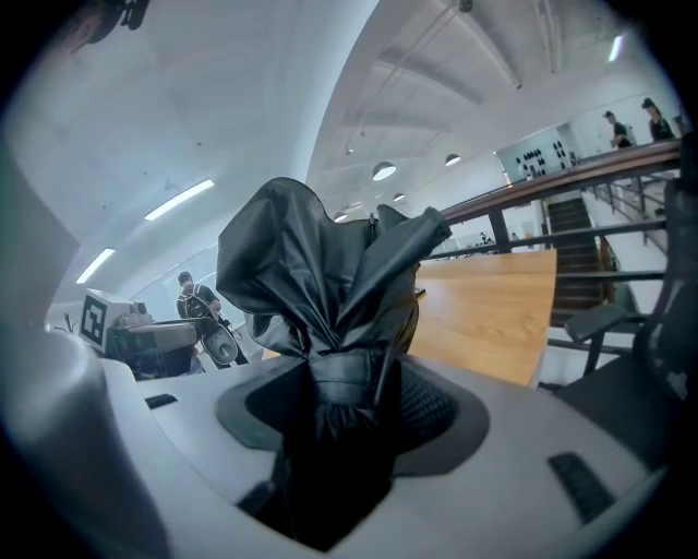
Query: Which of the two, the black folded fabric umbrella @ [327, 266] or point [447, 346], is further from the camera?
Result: point [447, 346]
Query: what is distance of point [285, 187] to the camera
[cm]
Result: 10.0 cm
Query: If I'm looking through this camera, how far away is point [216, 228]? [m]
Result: 2.654 m
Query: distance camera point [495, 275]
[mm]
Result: 430 mm
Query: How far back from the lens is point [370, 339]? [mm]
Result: 87 mm
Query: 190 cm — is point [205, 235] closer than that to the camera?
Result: no
